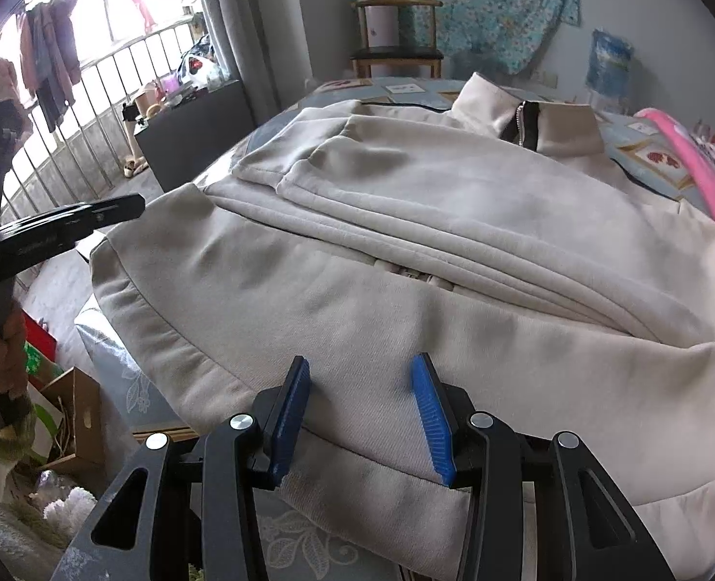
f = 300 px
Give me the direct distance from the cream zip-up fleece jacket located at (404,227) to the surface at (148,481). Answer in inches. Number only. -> 6.3
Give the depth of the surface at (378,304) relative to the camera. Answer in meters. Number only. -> 0.141
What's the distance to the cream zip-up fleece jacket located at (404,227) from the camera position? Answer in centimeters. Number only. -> 16.0
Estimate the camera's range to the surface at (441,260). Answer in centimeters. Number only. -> 14.8
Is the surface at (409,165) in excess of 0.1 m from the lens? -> yes
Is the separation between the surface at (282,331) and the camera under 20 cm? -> yes
